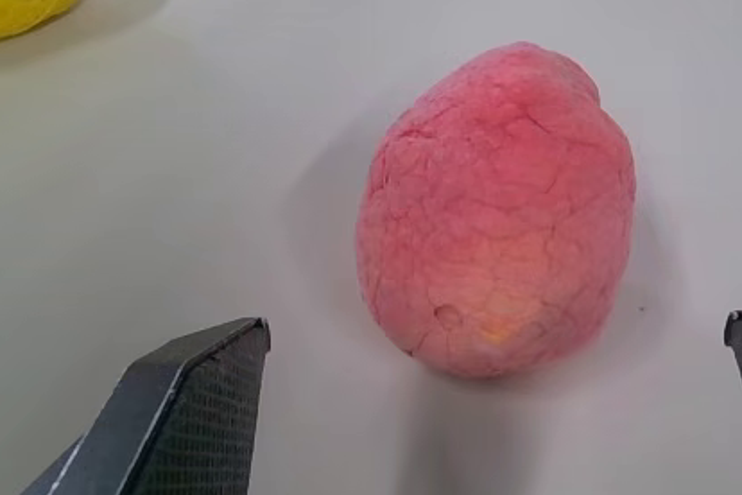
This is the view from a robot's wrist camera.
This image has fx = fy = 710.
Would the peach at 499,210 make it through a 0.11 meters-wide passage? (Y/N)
Y
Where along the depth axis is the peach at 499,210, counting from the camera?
12.9 centimeters
